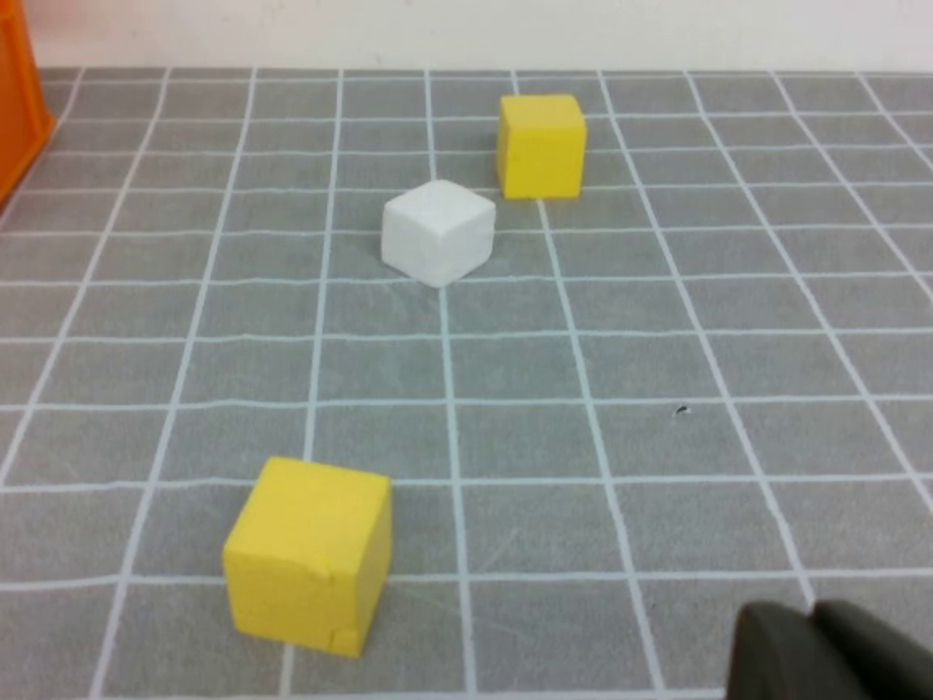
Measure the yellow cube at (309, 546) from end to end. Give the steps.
True size ≈ 4.8 cm
Opposite edges: (289, 642), (327, 465)
Size in pixels = √((327 − 289)² + (642 − 465)²) = 181 px
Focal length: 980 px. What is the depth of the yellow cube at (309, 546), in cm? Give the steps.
Distance = focal length × true size / size in pixels = 980 × 4.8 / 181 = 26.0 cm
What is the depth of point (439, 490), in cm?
30.5
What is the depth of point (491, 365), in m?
0.353
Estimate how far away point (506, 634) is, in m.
0.264
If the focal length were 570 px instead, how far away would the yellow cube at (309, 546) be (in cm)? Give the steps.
Distance = focal length × true size / size in pixels = 570 × 4.8 / 181 = 15.1 cm
